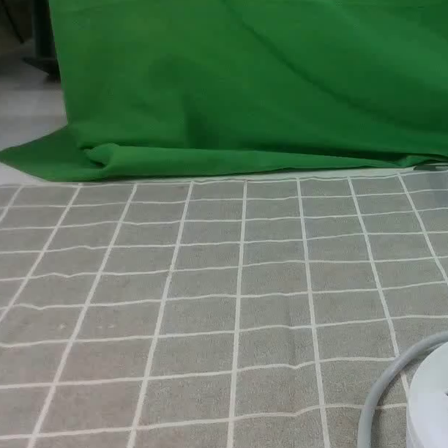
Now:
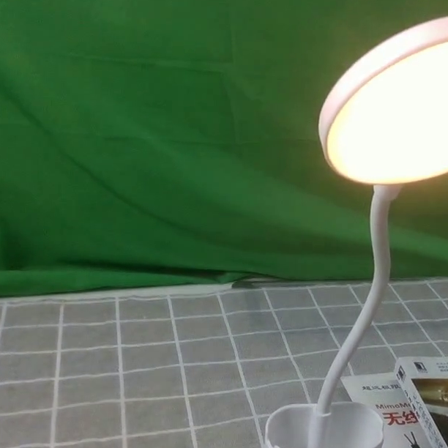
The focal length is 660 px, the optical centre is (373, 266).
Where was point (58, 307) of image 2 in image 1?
[241, 185]
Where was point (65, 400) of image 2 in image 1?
[250, 260]
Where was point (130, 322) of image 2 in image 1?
[312, 198]
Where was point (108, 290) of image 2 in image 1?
[289, 172]
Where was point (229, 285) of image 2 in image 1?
[410, 168]
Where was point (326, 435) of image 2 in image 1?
out of view
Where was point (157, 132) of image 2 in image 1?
out of view
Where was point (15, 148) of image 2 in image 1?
[198, 19]
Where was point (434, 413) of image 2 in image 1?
out of view
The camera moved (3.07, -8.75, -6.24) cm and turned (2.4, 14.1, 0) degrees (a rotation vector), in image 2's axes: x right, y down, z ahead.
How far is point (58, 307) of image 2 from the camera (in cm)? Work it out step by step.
Same point in image 1: (241, 185)
Lens distortion: small
Corrected for the turn = (241, 185) rotated by (-2.4, -14.1, 0) degrees = (61, 207)
Parallax in y = 207 - 307 = -100 px
Pixels from centre = 207 - 266 = -59 px
Depth = (focal length * move down - pixels from centre * move ahead) / parallax = (660 * (-8.75) - (-59) * (-6.24)) / (-100) = (-5775 - 368.16) / (-100) = -6143.16 / (-100) = 61.4 cm
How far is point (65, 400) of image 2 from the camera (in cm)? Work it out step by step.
Same point in image 1: (250, 260)
Lens distortion: small
Corrected for the turn = (250, 260) rotated by (-2.4, -14.1, 0) degrees = (70, 288)
Parallax in y = 288 - 400 = -112 px
Pixels from centre = 288 - 266 = 22 px
Depth = (focal length * move down - pixels from centre * move ahead) / parallax = (660 * (-8.75) - 22 * (-6.24)) / (-112) = (-5775 - (-137.28)) / (-112) = -5637.72 / (-112) = 50.3 cm
